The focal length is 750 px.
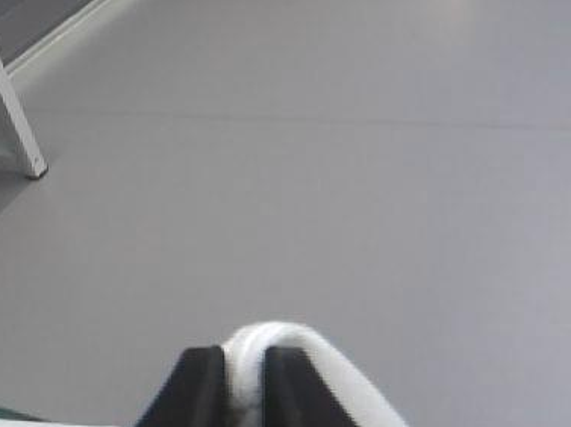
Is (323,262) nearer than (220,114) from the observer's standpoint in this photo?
Yes

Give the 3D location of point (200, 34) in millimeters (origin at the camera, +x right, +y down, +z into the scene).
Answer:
(-348, -736, 3042)

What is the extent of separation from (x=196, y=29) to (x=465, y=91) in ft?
4.278

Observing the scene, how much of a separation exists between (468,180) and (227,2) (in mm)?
1806

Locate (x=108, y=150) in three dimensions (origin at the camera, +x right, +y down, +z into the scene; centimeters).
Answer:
(-57.3, -20.4, 238.5)

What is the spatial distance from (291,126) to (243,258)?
629mm

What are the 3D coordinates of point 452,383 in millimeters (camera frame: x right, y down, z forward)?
(287, 295, 1331)

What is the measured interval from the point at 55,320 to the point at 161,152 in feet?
2.425

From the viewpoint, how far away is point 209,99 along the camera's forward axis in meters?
2.535

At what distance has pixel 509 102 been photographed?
6.983 feet

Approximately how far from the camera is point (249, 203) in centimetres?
196.3

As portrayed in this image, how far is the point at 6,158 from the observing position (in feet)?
7.802

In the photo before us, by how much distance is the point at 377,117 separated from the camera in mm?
2206

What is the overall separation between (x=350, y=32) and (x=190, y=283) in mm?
1392

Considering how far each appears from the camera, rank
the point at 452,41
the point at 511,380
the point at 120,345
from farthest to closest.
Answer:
1. the point at 452,41
2. the point at 120,345
3. the point at 511,380

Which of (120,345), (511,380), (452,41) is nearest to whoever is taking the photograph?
(511,380)

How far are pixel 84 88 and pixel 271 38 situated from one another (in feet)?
2.451

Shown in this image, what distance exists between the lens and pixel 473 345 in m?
1.396

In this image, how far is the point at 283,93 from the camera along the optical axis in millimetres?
2459

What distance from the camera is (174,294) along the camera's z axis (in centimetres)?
171.2

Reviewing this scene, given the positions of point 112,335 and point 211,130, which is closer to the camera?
point 112,335

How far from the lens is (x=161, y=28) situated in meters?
3.178

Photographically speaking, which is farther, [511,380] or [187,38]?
[187,38]
